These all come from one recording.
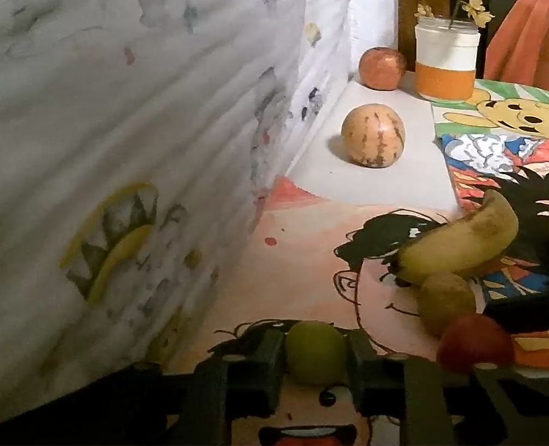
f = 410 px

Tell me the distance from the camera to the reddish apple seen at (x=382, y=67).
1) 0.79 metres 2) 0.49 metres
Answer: 2
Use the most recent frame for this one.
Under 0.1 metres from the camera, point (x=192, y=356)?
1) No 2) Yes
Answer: 1
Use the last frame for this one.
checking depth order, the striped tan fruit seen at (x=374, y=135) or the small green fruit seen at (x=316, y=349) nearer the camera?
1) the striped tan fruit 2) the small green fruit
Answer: 2
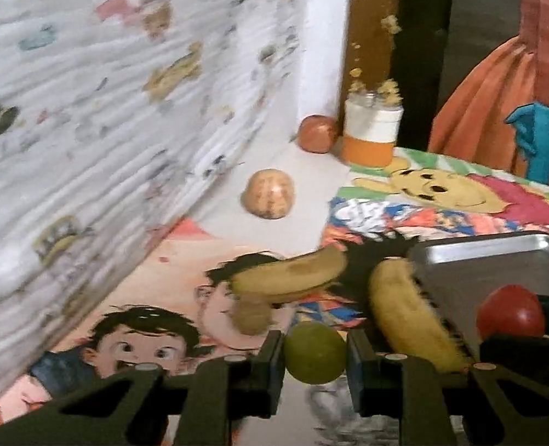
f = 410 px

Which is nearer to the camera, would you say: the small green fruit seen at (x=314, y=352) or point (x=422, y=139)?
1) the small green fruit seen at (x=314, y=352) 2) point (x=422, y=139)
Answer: 1
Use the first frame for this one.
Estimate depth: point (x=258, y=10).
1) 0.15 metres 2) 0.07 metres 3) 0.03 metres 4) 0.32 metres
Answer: 1
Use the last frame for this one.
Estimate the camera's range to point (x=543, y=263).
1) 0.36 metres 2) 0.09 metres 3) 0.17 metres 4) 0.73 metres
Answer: 1
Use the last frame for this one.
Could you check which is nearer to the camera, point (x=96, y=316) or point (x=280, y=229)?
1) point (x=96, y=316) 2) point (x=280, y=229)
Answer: 1
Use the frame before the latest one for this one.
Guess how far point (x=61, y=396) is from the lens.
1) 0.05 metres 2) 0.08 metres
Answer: 2
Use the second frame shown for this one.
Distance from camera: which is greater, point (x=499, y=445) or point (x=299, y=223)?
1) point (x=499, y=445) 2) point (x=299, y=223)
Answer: 2
